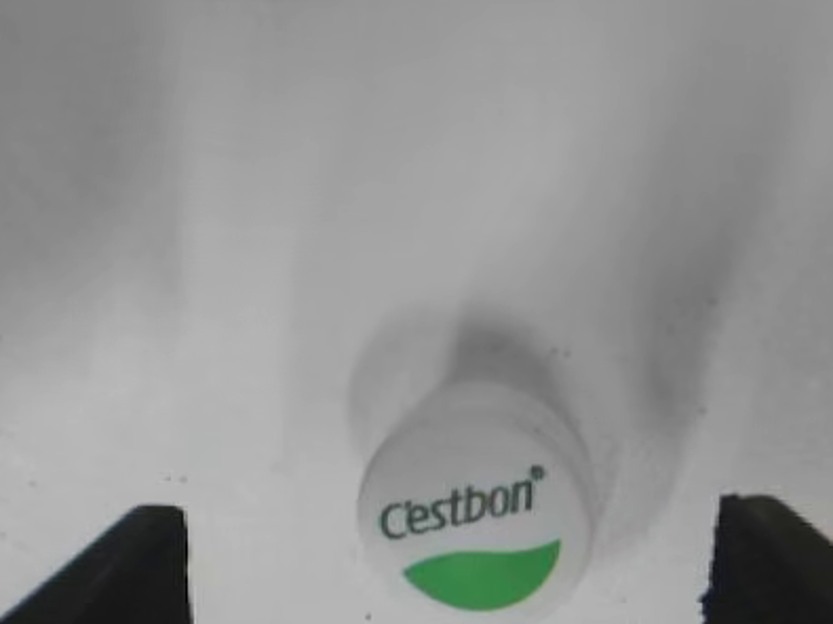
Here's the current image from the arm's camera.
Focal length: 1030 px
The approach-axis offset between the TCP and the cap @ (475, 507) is 0.010 meters.
